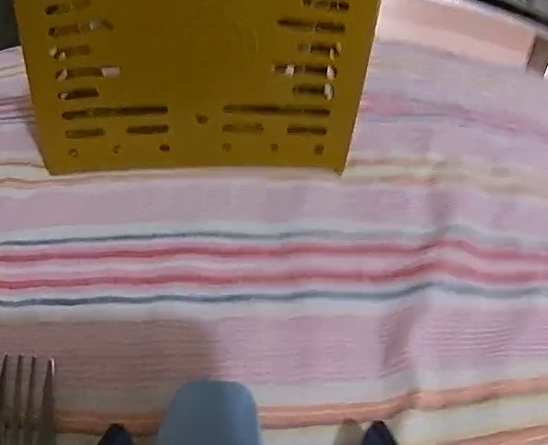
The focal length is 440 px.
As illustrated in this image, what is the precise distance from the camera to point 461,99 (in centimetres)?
31.3

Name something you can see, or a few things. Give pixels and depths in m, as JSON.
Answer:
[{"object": "fork", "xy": [23, 415], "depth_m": 0.109}, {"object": "holder", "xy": [193, 40], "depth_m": 0.171}]

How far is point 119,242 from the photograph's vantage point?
16.6cm

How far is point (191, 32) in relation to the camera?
0.169m

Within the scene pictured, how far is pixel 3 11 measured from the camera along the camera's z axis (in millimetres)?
1204

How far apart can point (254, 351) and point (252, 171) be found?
3.97 inches

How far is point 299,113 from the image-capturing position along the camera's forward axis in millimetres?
202

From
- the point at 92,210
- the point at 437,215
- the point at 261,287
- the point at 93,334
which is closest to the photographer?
the point at 93,334

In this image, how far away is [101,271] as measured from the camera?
154 mm

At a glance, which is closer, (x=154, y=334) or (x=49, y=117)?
(x=154, y=334)

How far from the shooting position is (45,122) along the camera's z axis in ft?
0.603

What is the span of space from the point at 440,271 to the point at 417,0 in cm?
99.1

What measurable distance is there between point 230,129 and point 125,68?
57 millimetres

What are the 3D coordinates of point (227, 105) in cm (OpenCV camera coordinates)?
(-2.0, -5.4, 19.4)

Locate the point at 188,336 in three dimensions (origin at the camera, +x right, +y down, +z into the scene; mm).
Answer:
(-28, 37, 137)

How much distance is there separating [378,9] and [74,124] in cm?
14.5

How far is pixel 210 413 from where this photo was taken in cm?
10.8

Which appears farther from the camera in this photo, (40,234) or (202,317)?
(40,234)
